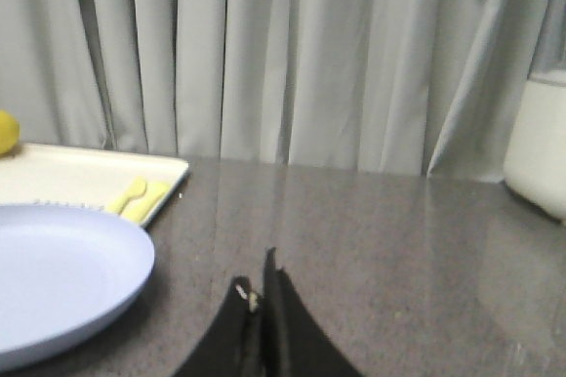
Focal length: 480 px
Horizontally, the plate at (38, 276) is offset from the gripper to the left.
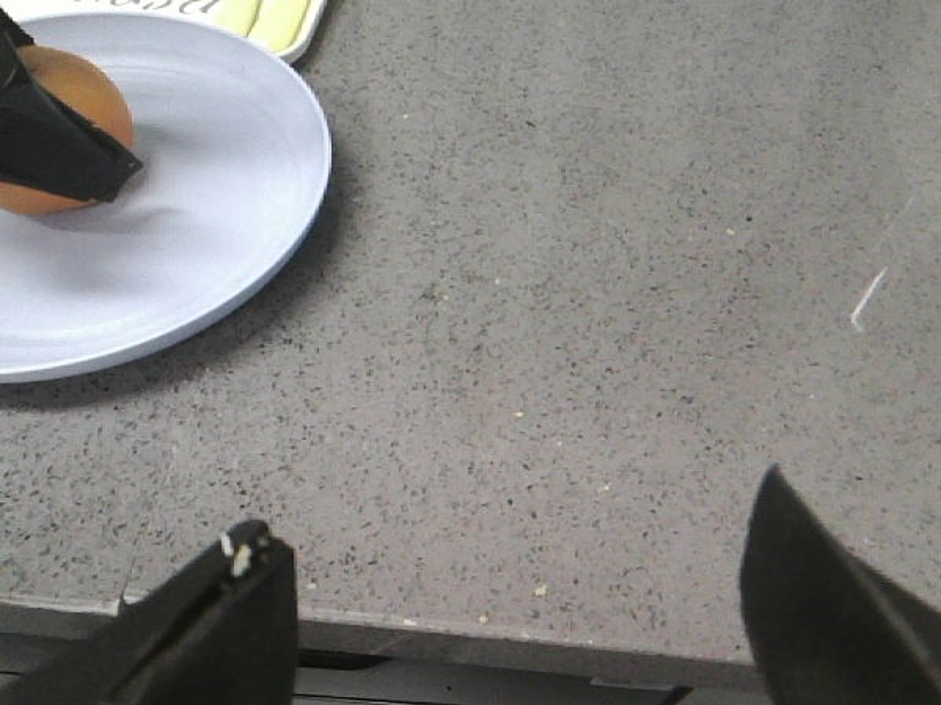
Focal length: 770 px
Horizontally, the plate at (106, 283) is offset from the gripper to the left.
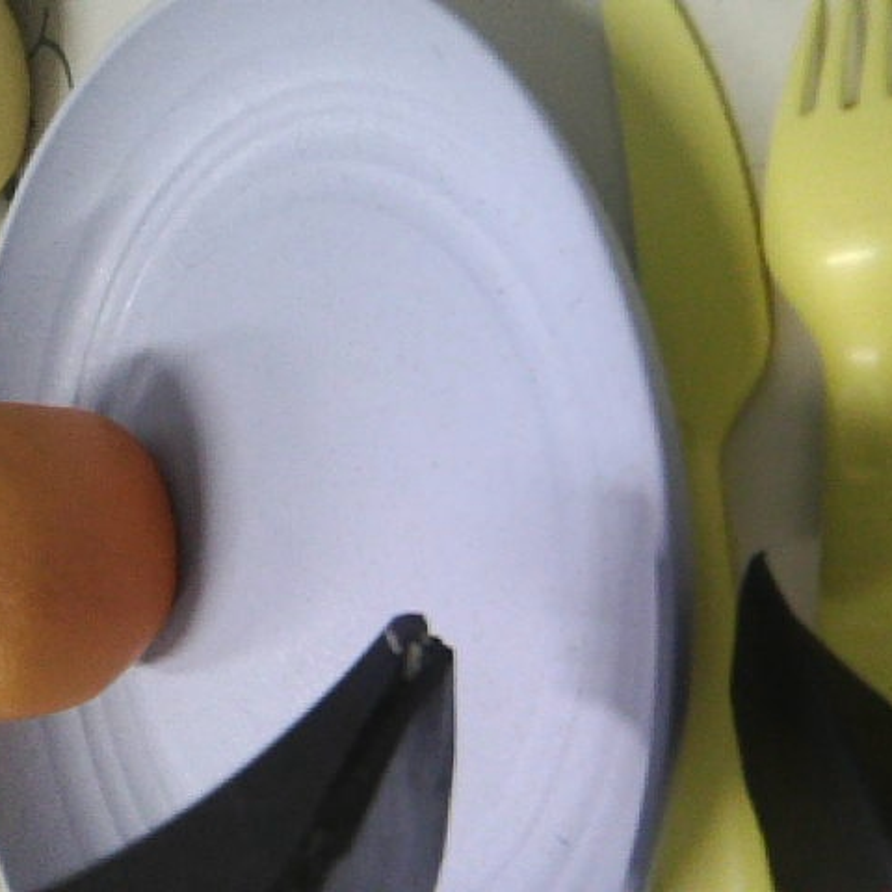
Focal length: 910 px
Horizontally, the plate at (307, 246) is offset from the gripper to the left.
